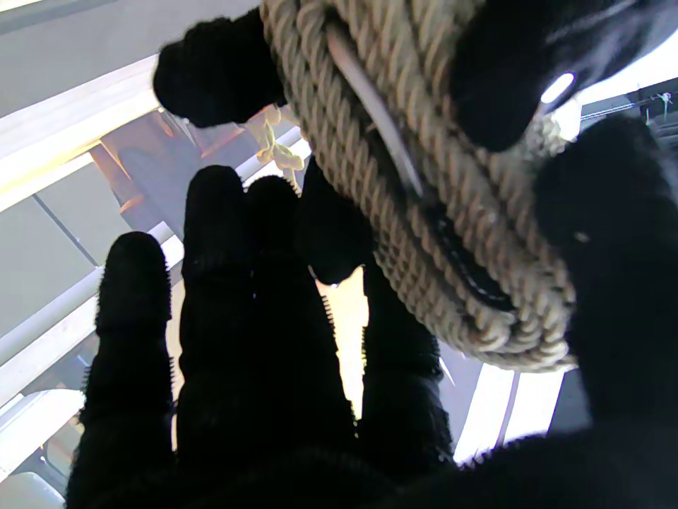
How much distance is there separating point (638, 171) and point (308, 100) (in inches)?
2.65

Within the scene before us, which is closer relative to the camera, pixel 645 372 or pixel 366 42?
pixel 645 372

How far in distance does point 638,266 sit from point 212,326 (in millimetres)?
85

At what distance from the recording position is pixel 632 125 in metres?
0.076

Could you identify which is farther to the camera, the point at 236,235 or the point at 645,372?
the point at 236,235

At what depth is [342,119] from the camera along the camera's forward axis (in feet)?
0.307

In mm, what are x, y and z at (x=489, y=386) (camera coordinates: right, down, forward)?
(287, 256, 787)

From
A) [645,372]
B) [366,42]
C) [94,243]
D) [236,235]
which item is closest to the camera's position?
[645,372]

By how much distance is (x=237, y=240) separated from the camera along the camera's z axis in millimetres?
104

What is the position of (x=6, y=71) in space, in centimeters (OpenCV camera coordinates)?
(-30.8, -17.0, 32.0)

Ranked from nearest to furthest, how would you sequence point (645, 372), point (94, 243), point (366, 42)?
point (645, 372)
point (366, 42)
point (94, 243)

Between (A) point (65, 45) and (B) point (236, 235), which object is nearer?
(B) point (236, 235)

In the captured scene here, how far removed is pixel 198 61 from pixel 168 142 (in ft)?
1.211

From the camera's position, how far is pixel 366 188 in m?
0.099

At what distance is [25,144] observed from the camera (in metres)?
0.321

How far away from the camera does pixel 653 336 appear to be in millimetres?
59

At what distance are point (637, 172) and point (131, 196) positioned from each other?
409 millimetres

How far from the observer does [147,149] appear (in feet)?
1.304

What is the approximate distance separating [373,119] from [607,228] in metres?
0.050

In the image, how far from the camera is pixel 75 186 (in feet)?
1.130

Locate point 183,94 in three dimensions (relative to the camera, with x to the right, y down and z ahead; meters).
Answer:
(-0.039, -0.040, 0.093)

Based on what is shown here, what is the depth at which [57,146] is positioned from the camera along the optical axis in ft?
1.111

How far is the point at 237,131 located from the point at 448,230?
440mm
